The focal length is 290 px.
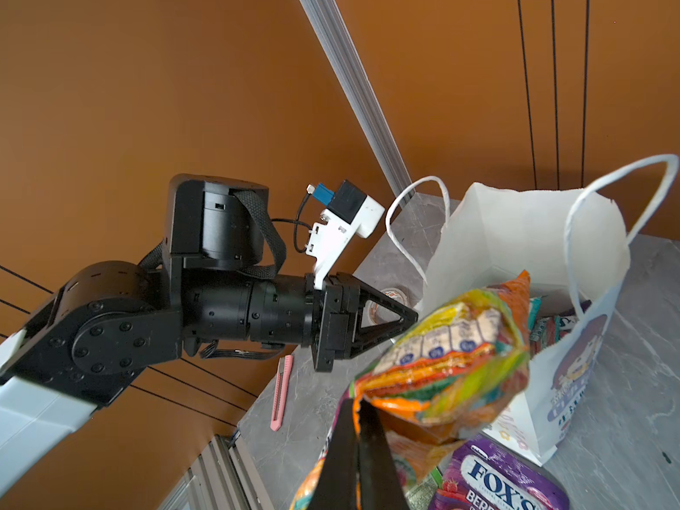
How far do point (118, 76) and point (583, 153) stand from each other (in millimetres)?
700

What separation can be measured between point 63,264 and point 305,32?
0.55 meters

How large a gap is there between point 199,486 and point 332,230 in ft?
2.13

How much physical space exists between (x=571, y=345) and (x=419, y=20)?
0.48m

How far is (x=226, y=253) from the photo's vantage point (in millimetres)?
223

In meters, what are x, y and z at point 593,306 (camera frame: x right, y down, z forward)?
(0.191, 0.036, 0.208)

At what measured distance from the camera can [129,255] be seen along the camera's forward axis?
49.7 cm

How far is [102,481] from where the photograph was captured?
1.864 feet

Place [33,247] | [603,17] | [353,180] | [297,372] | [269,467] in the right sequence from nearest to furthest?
[603,17]
[33,247]
[269,467]
[297,372]
[353,180]

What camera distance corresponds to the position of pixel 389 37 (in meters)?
0.51

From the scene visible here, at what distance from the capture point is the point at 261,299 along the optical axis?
24.4 cm

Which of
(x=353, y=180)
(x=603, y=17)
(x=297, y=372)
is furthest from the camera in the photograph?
(x=353, y=180)

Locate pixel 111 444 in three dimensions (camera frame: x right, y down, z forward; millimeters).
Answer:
(-408, 318, 558)

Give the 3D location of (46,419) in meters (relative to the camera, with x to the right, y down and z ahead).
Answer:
(-0.176, 0.093, 0.190)

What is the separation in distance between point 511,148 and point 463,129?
0.314ft

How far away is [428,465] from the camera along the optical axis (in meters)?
0.09

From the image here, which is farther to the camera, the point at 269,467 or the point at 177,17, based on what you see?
the point at 269,467

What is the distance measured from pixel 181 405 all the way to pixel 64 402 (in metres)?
0.49

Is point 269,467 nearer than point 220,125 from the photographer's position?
No

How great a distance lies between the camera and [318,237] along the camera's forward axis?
0.864ft

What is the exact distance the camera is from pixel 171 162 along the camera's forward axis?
0.49m

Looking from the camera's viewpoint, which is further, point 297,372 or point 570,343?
point 297,372

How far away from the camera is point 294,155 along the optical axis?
0.61 metres
